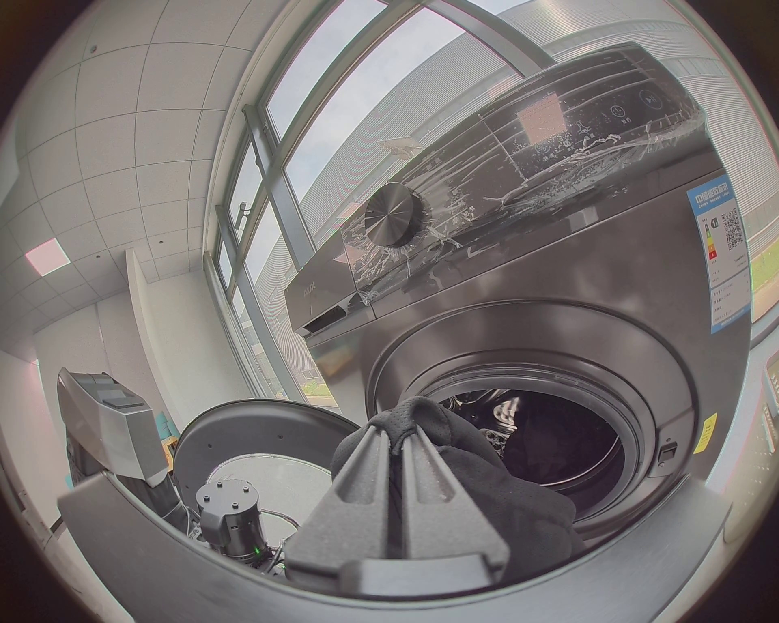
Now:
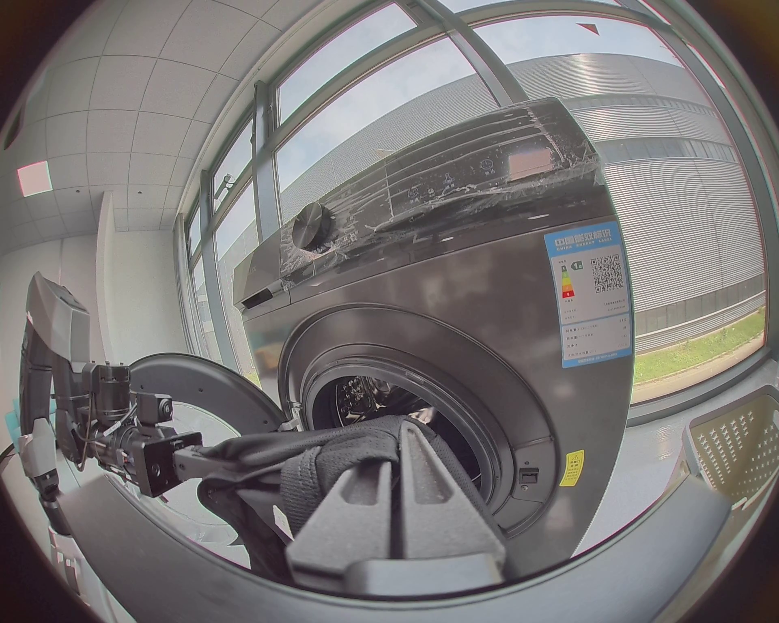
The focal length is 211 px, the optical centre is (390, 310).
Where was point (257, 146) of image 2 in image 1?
[264, 167]
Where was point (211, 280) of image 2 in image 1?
[251, 306]
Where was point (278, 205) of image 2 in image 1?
[301, 217]
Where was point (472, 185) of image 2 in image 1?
[614, 134]
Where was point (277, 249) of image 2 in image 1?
[342, 256]
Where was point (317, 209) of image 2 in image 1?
[402, 191]
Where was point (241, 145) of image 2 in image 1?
[248, 170]
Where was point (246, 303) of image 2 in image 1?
[310, 327]
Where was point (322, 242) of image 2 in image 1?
[416, 233]
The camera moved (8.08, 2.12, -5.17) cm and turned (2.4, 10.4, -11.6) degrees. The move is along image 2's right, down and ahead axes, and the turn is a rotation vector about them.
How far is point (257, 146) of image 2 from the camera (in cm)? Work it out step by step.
Same point in image 1: (264, 167)
Lens distortion: too large to triangulate
Depth by eye ≈ 115.8 cm
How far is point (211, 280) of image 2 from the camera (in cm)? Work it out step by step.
Same point in image 1: (251, 306)
Lens distortion: too large to triangulate
Depth by eye ≈ 199.3 cm
